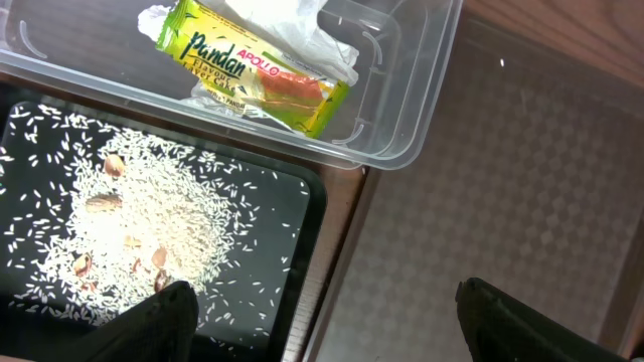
Operator: Is the yellow-green wrapper right of the gripper or left of it?
Robot: left
Operator: Relative to my fingertips, how far to the side is the black tray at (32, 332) in inches? No need to be exact.
Robot: 9 in to the left
Operator: how far up or down should you move the gripper, in its own frame, to line up on the black tray in inches? No need to be exact.
Robot: 6 in down
